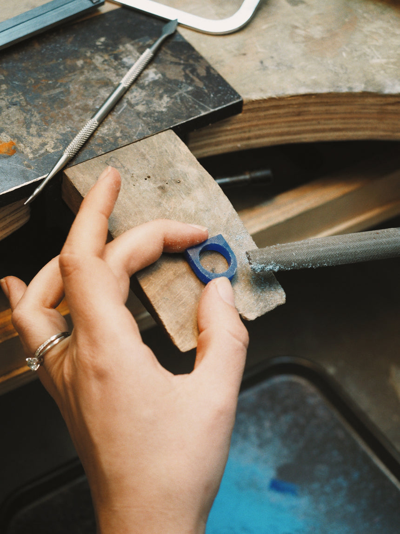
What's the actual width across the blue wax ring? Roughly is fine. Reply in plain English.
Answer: About 1 inch, judging by the image.
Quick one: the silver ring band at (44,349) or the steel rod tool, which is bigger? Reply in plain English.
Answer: The steel rod tool is bigger in reality.
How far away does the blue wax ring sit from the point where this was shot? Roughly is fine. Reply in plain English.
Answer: The blue wax ring sits about 13 inches away.
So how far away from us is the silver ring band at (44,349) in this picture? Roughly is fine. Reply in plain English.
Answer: I'd say 12 inches.
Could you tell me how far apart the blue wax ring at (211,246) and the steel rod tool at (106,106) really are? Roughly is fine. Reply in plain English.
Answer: They're about 4 inches apart.
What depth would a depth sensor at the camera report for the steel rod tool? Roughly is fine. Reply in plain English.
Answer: About 15 inches from the camera.
